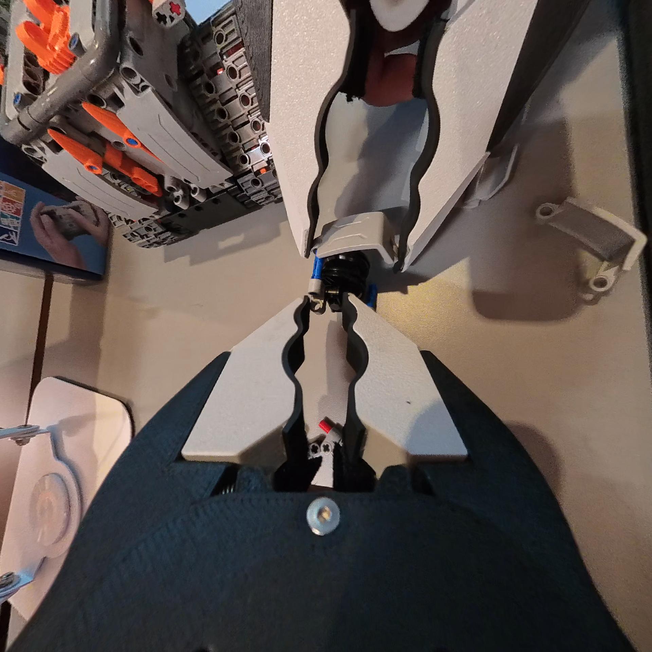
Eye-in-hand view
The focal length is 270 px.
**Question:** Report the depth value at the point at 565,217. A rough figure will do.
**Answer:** approx. 5 in

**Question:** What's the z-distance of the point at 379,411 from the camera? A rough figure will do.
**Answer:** approx. 3 in

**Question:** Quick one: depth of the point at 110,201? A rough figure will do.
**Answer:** approx. 7 in

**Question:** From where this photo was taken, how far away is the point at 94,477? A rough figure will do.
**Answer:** approx. 10 in

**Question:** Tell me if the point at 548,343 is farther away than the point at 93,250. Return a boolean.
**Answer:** false

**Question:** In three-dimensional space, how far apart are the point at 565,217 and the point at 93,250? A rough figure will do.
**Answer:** approx. 15 in

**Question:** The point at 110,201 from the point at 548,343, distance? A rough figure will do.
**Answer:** approx. 10 in

